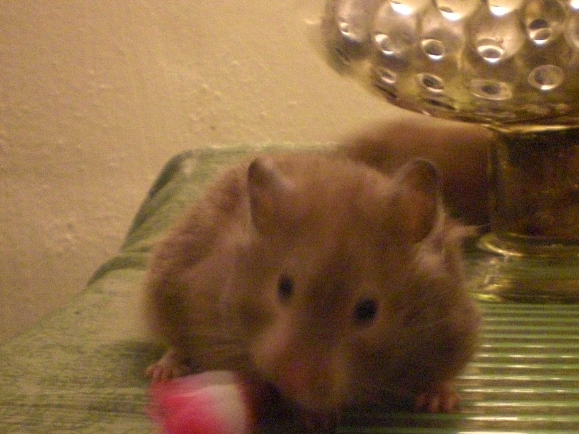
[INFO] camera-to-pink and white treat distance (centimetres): 25.8
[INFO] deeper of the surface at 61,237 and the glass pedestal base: surface at 61,237
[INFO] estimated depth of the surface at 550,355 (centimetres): 30.9
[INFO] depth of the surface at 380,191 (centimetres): 28.6
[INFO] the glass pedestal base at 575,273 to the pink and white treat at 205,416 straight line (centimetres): 15.0
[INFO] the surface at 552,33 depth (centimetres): 31.7
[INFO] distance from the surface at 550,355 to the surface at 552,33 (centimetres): 8.4
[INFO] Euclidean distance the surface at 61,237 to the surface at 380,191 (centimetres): 27.4
